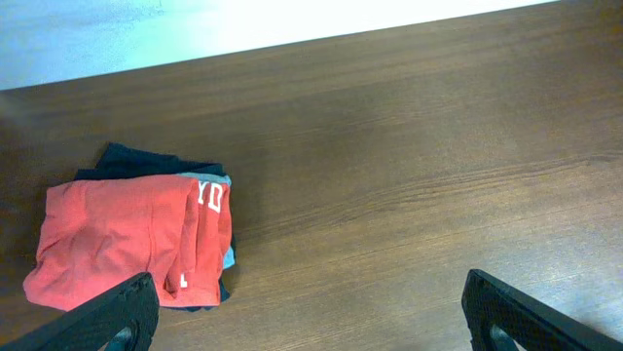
end effector lateral offset to the fabric at <100, 228>: 279 mm to the left
the fabric at <100, 228> approach depth from fingertips: 269 mm
